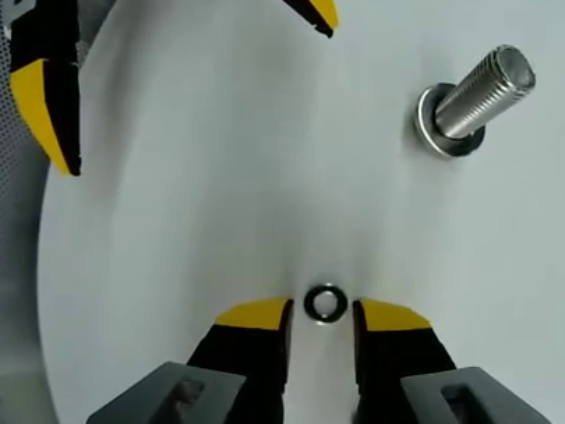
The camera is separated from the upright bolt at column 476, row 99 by 7.9 cm.
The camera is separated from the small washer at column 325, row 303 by 12.6 cm.
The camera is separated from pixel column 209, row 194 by 13.3 cm.
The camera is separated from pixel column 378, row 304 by 9.9 cm.
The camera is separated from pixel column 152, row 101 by 13.9 cm.
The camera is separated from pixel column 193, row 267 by 13.2 cm.
